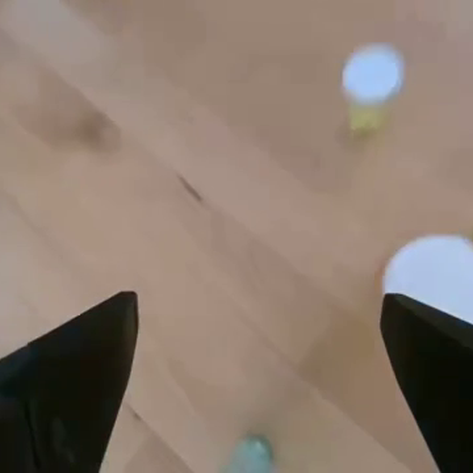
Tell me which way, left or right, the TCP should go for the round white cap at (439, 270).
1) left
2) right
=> 2)
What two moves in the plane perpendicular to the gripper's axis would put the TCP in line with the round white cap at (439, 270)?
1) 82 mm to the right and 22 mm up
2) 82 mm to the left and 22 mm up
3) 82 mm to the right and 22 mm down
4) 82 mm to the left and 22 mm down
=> 3)
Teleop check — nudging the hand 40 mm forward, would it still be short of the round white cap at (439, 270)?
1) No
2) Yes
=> 2)
